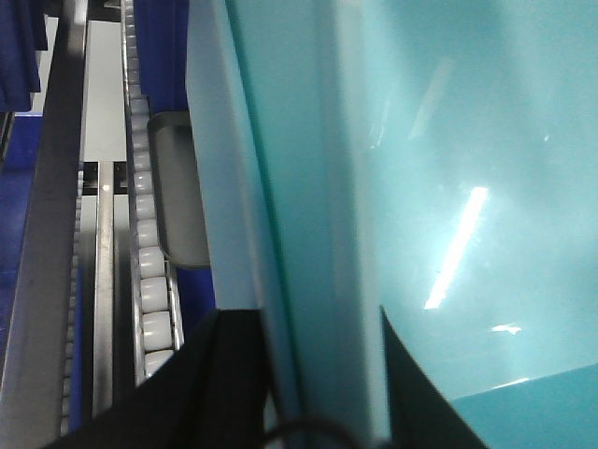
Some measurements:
Answer this for the image: the spot at pixel (495, 287) closer to the camera than the spot at pixel (319, 369)?
[a] No
[b] Yes
Answer: a
Tell me the distance between the camera and the spot at pixel (280, 416).
[a] 90 mm
[b] 186 mm
Answer: a
How much deeper does the spot at pixel (170, 260) sit in the image than the spot at pixel (327, 417)?
[a] 202 mm
[b] 367 mm
Answer: b
How far does the camera sit from the spot at pixel (84, 43)?
[a] 605 mm
[b] 358 mm
[c] 212 mm
[d] 125 mm
Answer: a
Tell me the distance from the viewpoint to the spot at pixel (562, 388).
[a] 103 mm
[b] 225 mm
Answer: b
how far away is the spot at pixel (319, 369) from the spot at pixel (327, 417)
Answer: 9 mm
